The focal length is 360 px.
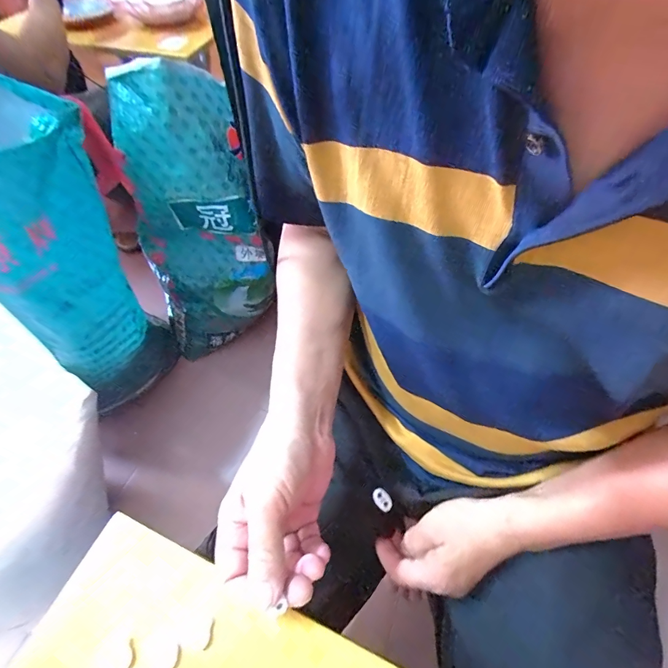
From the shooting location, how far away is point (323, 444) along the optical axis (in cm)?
27.8

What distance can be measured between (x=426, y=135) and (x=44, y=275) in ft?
1.84

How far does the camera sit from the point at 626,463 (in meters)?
0.29

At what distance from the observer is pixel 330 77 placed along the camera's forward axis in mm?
197

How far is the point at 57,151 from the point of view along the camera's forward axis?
478 millimetres

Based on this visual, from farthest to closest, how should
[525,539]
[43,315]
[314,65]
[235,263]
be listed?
[235,263] → [43,315] → [525,539] → [314,65]

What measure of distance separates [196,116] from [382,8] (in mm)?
506

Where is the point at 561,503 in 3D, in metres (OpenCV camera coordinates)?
(0.188, 0.140, 0.299)

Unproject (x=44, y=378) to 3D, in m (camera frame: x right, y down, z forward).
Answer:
(-0.787, 0.121, 0.985)

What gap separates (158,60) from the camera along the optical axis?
1.743 ft

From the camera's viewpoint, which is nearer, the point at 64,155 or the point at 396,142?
the point at 396,142

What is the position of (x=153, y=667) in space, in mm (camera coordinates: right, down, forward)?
(-119, 219, 238)

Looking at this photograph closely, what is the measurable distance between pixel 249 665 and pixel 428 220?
1.017 ft

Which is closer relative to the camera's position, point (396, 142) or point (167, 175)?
point (396, 142)

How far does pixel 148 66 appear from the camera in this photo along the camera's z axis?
531mm

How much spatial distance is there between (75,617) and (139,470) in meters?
0.63

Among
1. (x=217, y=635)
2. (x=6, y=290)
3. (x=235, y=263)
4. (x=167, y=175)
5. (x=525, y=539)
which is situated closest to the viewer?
(x=217, y=635)

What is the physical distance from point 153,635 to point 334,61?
0.37 meters

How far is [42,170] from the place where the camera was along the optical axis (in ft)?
1.51

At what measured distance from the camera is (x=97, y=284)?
60.6cm

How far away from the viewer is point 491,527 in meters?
0.30

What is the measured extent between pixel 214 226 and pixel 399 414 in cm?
51.3

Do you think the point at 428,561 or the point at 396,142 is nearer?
the point at 396,142
